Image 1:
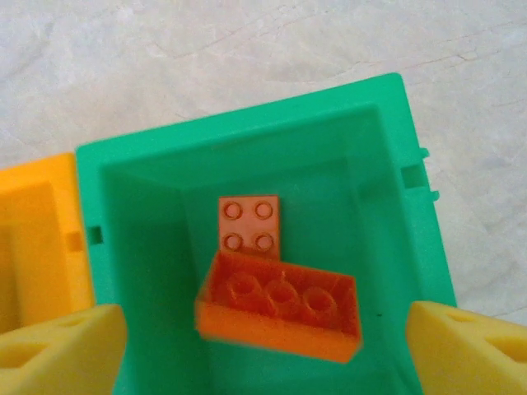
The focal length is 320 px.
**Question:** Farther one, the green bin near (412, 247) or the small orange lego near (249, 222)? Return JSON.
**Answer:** {"answer": "small orange lego"}

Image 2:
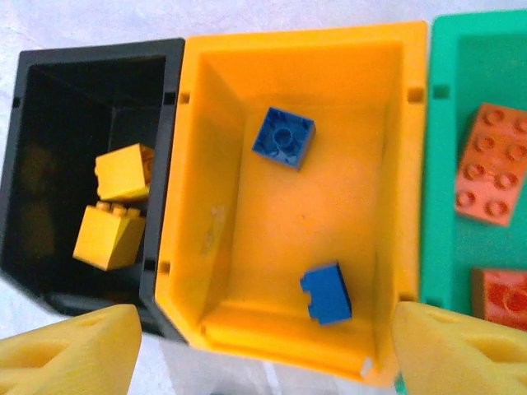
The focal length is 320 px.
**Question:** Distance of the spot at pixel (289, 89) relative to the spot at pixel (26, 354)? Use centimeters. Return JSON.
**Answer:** {"answer_cm": 18.3}

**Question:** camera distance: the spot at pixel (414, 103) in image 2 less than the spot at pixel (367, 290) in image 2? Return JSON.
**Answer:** {"answer": true}

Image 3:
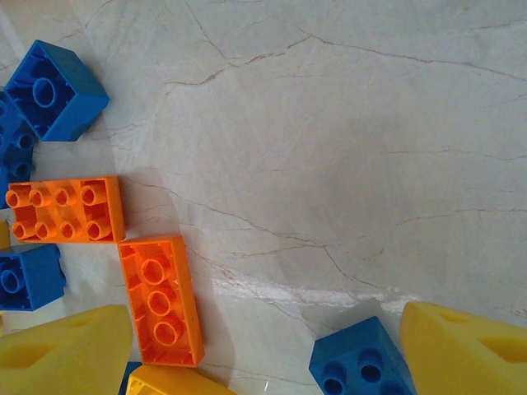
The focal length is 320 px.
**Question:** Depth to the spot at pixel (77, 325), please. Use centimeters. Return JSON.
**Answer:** {"answer_cm": 7.6}

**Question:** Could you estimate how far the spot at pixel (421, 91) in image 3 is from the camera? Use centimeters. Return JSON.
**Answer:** {"answer_cm": 12.0}

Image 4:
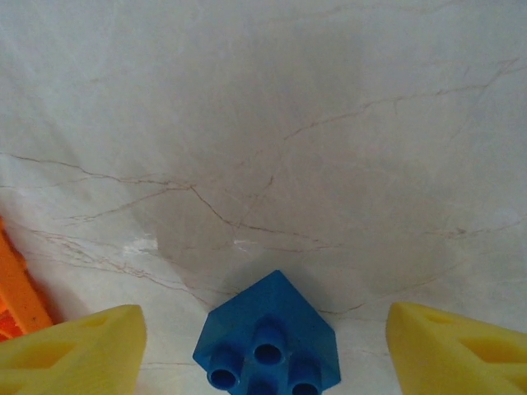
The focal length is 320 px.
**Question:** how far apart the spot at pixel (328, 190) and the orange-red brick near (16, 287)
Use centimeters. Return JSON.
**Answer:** {"answer_cm": 10.5}

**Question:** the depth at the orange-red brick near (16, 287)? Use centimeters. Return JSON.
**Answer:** {"answer_cm": 10.5}

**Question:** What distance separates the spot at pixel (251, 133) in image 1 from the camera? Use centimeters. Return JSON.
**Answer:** {"answer_cm": 11.2}

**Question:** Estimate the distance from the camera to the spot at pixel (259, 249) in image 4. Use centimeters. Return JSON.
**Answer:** {"answer_cm": 10.0}

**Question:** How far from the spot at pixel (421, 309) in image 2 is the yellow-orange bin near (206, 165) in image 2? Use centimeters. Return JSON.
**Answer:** {"answer_cm": 13.5}

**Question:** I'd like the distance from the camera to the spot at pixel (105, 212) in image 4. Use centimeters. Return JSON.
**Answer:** {"answer_cm": 10.2}

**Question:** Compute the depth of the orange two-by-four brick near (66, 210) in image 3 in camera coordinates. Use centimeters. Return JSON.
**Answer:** {"answer_cm": 15.6}

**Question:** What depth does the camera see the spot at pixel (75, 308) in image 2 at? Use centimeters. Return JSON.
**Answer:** {"answer_cm": 23.0}

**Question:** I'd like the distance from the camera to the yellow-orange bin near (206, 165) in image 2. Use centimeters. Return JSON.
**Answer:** {"answer_cm": 18.6}

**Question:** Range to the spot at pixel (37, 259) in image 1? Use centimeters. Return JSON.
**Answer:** {"answer_cm": 20.4}

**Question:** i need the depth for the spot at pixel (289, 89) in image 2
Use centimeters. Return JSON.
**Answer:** {"answer_cm": 20.4}

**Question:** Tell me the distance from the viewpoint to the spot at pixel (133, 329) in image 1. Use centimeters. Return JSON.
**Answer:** {"answer_cm": 11.7}

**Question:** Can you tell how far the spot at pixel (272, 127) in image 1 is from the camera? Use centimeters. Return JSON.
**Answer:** {"answer_cm": 11.0}

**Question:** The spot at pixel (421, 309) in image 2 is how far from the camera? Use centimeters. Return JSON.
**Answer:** {"answer_cm": 8.2}

